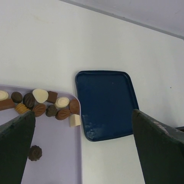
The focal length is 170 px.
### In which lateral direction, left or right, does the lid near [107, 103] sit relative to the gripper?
right

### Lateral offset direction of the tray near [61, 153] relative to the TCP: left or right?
left

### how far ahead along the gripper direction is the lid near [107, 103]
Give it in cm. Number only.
18.4

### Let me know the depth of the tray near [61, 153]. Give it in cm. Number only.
36.1

